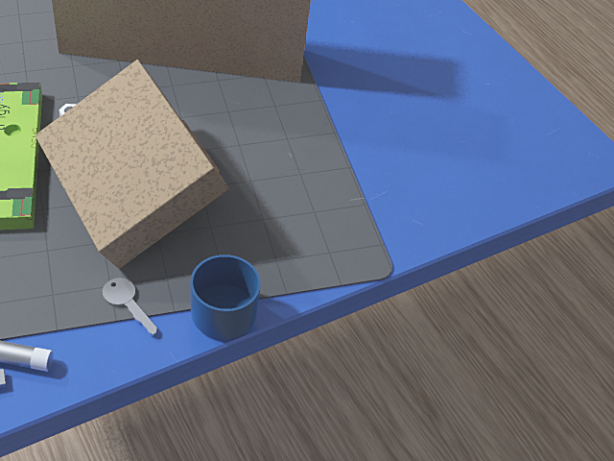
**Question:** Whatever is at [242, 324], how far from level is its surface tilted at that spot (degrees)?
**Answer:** ~89 deg.

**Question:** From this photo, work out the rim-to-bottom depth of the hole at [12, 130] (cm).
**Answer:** ~0.6 centimeters.

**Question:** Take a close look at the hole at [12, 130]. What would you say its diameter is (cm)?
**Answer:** ~1.4 centimeters.

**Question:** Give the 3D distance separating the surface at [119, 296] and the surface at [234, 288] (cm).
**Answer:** ~8.3 centimeters.

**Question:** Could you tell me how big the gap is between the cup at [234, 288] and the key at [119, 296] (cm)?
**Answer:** ~2.6 centimeters.

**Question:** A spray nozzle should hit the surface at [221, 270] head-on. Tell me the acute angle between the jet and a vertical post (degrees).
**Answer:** ~89 deg.

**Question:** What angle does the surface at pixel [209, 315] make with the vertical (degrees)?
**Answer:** ~0 deg.

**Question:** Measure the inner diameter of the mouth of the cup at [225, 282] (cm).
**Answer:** ~4.5 centimeters.

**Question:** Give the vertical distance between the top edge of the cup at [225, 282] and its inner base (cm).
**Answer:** ~3.2 centimeters.

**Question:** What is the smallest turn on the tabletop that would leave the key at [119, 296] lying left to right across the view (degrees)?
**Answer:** ~40 deg.

